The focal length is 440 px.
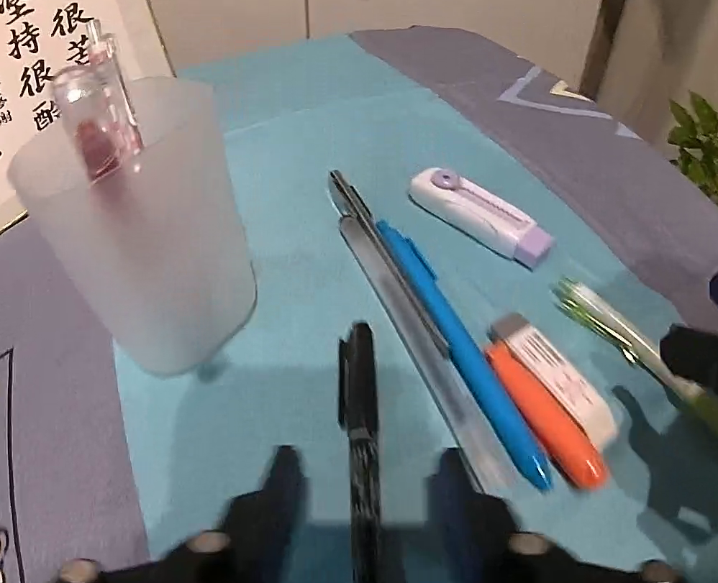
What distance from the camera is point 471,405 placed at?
0.154 m

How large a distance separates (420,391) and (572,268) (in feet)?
0.352

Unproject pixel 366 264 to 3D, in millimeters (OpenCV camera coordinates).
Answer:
(3, -12, 201)

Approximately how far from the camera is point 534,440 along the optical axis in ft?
0.456

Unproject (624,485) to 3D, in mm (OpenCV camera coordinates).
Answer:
(100, 70, 132)

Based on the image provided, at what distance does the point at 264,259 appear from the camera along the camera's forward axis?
20.8cm

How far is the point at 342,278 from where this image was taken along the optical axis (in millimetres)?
199

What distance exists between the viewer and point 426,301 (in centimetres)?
18.1

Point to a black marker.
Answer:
(362,512)

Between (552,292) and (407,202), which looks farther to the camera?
(407,202)

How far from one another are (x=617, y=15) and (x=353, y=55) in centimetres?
65.9

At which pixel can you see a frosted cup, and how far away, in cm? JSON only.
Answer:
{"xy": [142, 259], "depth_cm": 12.5}

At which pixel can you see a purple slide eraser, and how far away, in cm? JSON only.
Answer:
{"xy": [481, 216], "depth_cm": 20.7}

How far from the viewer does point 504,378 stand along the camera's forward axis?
157 millimetres

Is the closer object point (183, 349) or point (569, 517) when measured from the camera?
point (569, 517)

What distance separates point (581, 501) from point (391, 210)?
165 millimetres

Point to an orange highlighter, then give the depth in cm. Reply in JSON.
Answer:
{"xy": [545, 411], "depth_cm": 14.3}

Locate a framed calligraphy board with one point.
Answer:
(12, 67)

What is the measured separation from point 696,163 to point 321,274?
0.497m

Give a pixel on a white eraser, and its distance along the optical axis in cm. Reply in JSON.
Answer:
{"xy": [559, 374], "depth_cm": 15.3}

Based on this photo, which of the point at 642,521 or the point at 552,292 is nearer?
the point at 642,521

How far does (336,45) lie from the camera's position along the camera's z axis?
40.6 centimetres

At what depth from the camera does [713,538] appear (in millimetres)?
112
